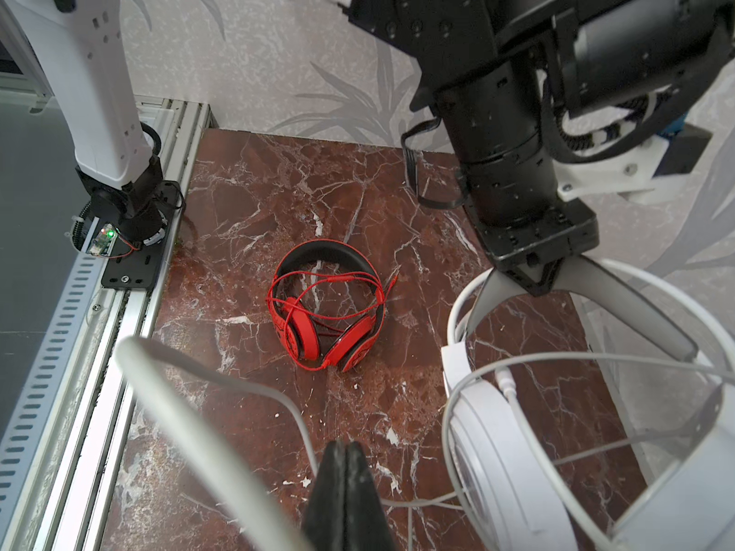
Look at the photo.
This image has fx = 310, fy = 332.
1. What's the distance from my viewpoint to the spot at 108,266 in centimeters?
43.0
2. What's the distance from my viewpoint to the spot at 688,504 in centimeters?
14.9
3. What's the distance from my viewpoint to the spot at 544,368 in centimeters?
52.9
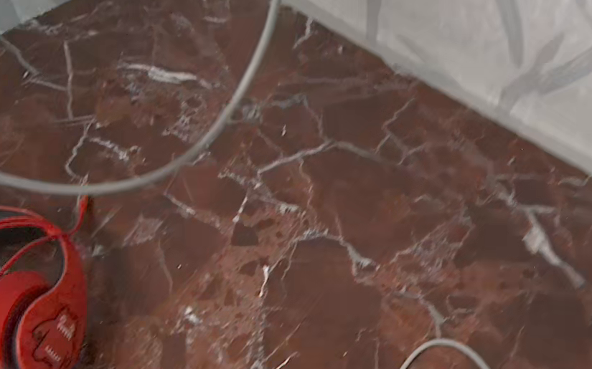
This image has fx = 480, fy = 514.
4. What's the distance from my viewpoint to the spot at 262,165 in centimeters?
51.1
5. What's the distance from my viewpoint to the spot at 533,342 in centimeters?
35.3
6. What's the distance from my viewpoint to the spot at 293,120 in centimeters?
54.5
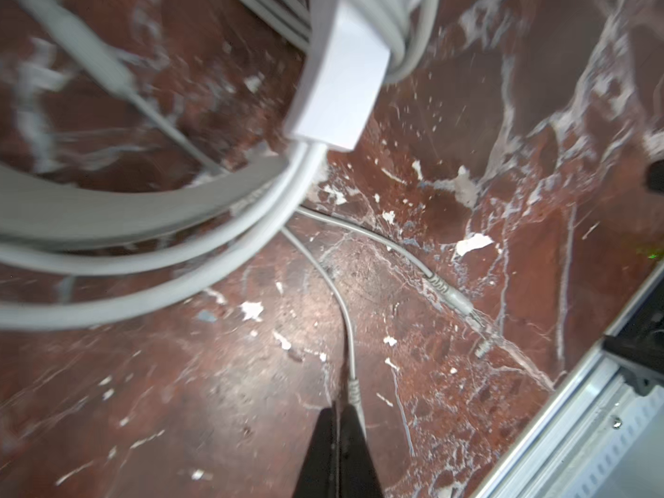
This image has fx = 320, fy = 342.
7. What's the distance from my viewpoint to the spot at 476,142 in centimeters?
17.8
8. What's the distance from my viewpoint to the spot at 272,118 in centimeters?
13.8
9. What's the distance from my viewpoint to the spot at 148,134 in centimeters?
12.4
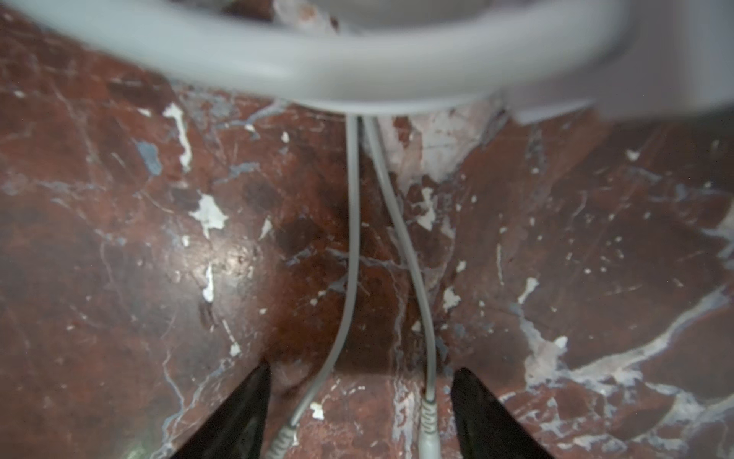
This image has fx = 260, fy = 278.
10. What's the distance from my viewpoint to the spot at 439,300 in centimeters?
9.1
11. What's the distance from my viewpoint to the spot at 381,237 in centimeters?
8.3
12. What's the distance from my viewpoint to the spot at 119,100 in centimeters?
6.7
